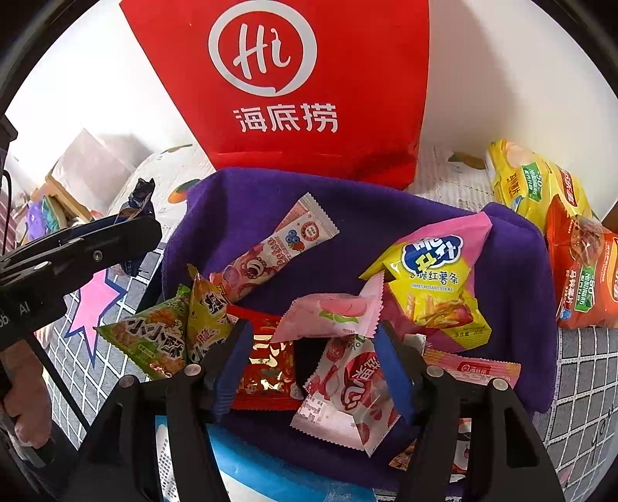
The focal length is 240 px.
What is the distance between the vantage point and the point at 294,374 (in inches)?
5.77

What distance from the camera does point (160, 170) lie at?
33.5 cm

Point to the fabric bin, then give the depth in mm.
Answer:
(247,216), 226 mm

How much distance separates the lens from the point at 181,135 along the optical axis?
13.45 inches

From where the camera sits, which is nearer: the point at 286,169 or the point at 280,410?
the point at 280,410

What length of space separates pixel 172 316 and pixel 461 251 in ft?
0.622

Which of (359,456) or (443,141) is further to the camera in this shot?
(443,141)

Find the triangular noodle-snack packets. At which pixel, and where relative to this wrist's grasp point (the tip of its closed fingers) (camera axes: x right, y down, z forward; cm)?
(155, 340), offset (-10.6, 1.5, -0.4)

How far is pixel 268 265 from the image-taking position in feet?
0.579

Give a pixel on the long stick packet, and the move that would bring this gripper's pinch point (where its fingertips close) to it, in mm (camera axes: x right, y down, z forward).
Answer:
(278, 247), offset (-27, -48, 45)

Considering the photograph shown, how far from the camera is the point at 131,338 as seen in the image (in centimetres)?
11.6

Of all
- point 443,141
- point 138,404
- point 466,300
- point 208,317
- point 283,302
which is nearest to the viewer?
point 138,404

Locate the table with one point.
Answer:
(579, 367)

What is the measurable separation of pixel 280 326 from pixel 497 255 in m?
0.176

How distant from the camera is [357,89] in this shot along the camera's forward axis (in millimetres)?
128

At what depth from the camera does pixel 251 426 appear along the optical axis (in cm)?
13.0

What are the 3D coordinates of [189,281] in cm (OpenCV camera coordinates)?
(-11.9, 1.7, 20.4)

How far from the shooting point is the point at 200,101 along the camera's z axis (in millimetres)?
162

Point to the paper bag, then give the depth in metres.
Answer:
(309,77), 0.127 metres

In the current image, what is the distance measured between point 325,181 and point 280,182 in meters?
0.043

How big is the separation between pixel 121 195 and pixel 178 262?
0.311 metres

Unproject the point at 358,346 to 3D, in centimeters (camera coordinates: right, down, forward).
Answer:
(2.5, 4.7, 12.7)
